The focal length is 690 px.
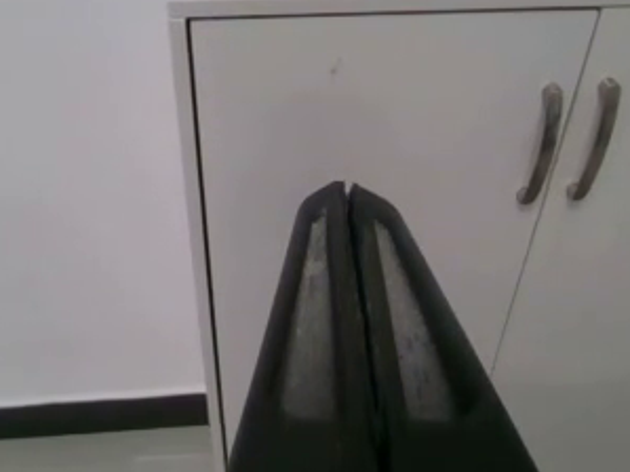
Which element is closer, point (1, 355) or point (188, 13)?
point (188, 13)

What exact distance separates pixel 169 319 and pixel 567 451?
19.02 inches

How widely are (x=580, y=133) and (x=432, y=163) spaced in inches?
3.86

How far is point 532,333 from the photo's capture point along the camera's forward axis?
1.888 feet

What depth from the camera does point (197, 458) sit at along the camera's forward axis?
955mm

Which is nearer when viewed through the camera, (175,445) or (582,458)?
(582,458)

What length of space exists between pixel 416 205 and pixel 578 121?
0.12 metres

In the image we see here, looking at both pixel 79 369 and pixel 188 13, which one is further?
pixel 79 369

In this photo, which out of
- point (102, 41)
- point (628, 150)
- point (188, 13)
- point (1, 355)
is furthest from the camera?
point (1, 355)

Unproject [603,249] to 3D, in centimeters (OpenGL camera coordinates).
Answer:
(21.5, -1.0, -52.2)

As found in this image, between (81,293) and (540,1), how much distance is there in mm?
626

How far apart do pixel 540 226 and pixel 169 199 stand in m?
0.41

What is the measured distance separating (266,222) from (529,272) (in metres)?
0.21

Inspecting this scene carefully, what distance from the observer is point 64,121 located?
67.5cm

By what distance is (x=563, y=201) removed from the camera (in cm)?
48.7

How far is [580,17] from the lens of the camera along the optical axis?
0.40m

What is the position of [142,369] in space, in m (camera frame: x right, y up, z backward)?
(-0.233, -0.180, -0.921)

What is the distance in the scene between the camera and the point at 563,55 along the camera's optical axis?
1.355 feet

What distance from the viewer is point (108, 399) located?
3.076ft

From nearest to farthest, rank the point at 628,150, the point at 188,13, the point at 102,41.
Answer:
the point at 188,13
the point at 628,150
the point at 102,41

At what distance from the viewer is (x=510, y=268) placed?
20.68 inches

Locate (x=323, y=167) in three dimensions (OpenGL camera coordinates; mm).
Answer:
(5, 43, -435)

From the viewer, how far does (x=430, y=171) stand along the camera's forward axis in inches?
17.80
